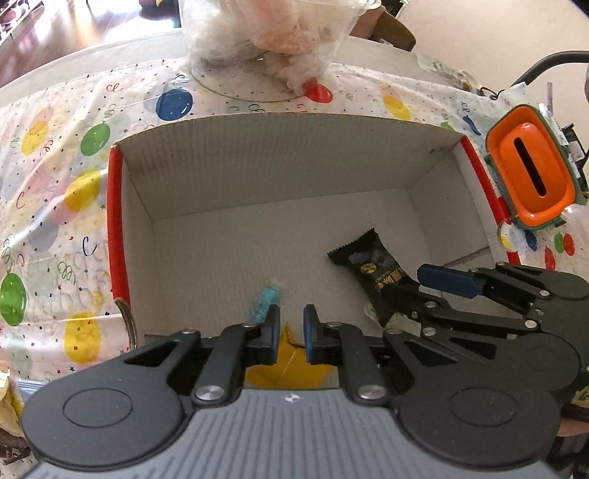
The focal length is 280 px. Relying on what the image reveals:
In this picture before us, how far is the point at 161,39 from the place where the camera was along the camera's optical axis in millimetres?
300

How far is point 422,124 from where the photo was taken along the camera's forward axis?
0.190 m

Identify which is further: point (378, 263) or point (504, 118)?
point (504, 118)

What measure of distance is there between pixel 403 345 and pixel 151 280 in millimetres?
163

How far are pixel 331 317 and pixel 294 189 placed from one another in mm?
117

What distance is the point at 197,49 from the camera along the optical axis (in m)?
0.257

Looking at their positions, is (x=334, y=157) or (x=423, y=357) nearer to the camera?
(x=423, y=357)

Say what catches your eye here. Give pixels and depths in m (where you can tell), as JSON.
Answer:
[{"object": "orange-lidded container", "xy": [533, 177]}, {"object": "teal-wrapped candy", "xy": [265, 300]}, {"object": "yellow wrapper", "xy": [287, 362], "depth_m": 0.195}, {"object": "tablecloth", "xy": [55, 192]}, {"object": "open box", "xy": [265, 165], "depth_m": 0.198}]

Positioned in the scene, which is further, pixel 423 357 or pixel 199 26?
pixel 199 26

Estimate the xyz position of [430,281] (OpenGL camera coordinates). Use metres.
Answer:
(0.107, -0.028, -0.193)

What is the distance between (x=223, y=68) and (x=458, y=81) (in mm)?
522

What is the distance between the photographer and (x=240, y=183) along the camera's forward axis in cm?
20.8

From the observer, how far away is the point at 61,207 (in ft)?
0.654

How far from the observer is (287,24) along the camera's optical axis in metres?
0.194

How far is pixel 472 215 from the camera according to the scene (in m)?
0.215

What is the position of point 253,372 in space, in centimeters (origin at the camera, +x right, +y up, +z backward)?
(-3.0, -9.8, -19.6)

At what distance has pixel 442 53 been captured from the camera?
2.188 feet

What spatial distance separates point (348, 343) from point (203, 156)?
0.466 feet
